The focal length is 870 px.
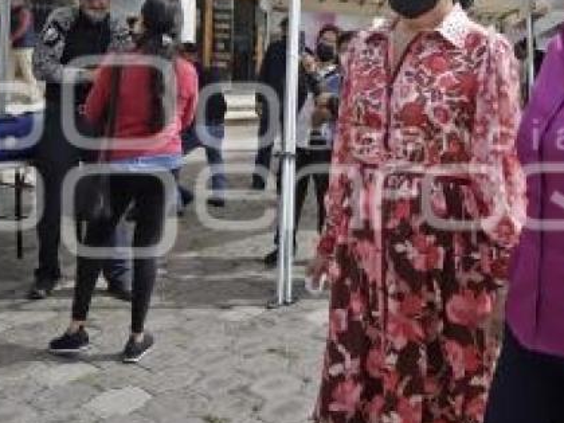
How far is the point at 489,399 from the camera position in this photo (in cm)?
212

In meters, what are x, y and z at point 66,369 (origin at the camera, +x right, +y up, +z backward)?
(-1.06, -0.78, -4.44)

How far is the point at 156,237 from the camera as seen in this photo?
445 cm

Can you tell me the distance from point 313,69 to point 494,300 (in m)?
4.44

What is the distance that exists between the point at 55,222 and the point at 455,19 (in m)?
3.75

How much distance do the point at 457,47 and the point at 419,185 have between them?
42 cm

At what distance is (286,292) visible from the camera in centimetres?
561

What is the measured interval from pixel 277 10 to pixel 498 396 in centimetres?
1202

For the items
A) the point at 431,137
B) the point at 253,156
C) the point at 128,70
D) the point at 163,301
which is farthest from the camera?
the point at 253,156

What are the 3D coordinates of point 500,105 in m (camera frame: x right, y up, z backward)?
(0.63, 0.31, -2.46)

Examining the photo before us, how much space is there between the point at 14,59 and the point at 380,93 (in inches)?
434

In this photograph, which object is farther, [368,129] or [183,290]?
[183,290]

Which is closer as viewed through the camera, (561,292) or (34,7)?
(561,292)

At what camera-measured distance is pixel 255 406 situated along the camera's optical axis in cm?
402

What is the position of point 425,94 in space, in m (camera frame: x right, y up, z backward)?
(0.41, 0.34, -2.46)

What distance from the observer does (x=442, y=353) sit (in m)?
2.54

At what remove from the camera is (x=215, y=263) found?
661 cm

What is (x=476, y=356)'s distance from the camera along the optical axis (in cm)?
253

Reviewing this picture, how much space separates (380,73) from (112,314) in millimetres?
3209

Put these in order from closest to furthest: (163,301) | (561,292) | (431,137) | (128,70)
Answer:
(561,292), (431,137), (128,70), (163,301)

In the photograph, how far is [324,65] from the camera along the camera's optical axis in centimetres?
681

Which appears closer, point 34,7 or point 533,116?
point 533,116

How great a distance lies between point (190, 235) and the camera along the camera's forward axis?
7.52 metres
